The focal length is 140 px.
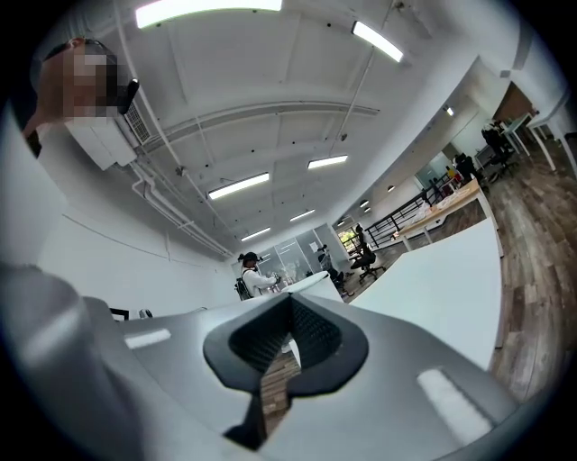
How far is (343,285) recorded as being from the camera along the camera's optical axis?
3084 millimetres

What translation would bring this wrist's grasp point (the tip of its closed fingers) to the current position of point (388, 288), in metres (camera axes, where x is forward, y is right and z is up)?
(0.375, 0.422, -0.214)

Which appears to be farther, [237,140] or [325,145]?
[325,145]

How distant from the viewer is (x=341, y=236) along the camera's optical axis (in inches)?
224.58

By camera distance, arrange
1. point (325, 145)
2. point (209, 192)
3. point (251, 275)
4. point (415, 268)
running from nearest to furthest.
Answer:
point (415, 268) → point (251, 275) → point (209, 192) → point (325, 145)

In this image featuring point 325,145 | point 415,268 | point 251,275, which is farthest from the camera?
point 325,145

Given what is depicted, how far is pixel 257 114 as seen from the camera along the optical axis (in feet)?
5.83

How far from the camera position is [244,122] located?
1.96m

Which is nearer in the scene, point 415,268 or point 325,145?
point 415,268

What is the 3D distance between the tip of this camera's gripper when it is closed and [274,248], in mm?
5752

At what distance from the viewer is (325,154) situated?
3.77 m

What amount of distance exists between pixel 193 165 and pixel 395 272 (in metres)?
3.22

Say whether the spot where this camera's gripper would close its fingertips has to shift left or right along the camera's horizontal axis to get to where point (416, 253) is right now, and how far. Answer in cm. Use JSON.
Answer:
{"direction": "right", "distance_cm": 72.0}

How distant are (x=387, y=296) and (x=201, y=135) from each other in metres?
2.66

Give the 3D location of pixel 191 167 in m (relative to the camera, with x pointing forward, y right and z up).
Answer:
(2.180, -1.927, 1.151)

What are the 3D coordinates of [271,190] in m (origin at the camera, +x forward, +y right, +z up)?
(4.359, -0.630, 1.176)

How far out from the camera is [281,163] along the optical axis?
340.8cm

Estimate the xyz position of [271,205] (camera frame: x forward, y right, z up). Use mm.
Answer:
(5334, -762, 816)

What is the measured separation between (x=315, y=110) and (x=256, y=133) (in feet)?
4.01

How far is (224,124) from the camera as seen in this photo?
1.68m

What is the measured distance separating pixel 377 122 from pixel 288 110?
264.3cm

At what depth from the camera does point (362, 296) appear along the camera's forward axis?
1.832ft

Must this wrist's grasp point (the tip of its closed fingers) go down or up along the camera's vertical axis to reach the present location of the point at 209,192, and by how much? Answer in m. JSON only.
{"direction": "up", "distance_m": 0.639}

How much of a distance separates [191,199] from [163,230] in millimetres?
1002

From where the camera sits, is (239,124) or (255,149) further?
(255,149)

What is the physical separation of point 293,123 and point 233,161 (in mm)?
1476

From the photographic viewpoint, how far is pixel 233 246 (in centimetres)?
577.0
